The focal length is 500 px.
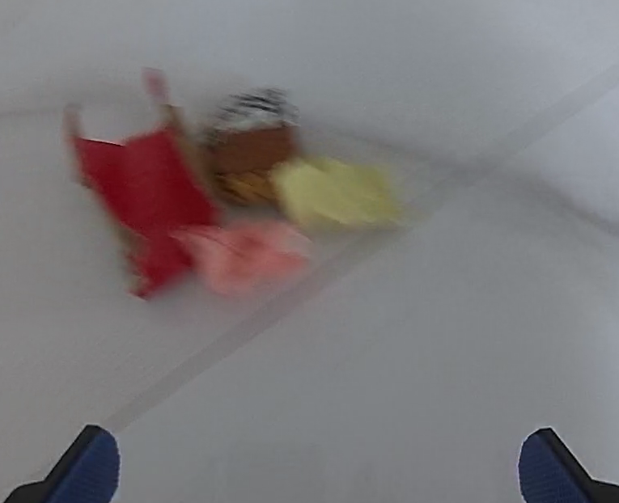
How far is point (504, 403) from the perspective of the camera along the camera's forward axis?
0.22 m

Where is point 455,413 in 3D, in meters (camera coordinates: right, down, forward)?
(0.069, 0.075, 0.217)

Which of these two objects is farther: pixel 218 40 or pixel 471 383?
pixel 218 40

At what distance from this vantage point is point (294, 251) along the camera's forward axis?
219 millimetres

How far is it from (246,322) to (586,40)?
0.36m

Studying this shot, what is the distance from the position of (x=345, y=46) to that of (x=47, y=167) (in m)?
0.20

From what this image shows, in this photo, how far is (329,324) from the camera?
0.756 feet

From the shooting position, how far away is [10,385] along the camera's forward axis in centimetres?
20.5

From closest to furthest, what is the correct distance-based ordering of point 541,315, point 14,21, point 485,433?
point 485,433 < point 541,315 < point 14,21

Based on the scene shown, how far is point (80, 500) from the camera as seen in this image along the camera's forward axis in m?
0.09

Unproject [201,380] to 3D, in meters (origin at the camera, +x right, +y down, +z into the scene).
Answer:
(-0.049, 0.057, 0.215)

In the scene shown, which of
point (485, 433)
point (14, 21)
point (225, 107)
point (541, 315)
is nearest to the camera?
point (485, 433)

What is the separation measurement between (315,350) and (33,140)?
0.682ft

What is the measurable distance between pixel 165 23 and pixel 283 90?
0.350 ft

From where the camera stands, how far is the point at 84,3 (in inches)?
12.57

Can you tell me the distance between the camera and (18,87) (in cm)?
28.1

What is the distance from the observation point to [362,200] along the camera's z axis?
0.787ft

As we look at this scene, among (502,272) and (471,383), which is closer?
(471,383)

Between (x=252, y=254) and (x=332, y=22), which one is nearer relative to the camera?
(x=252, y=254)

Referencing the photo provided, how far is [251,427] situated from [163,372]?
0.05 m

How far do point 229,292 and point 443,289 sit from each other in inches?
4.14

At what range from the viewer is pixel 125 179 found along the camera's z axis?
21.4cm

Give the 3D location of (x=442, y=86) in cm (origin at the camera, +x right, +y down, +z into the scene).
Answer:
(8.4, -10.7, 30.0)
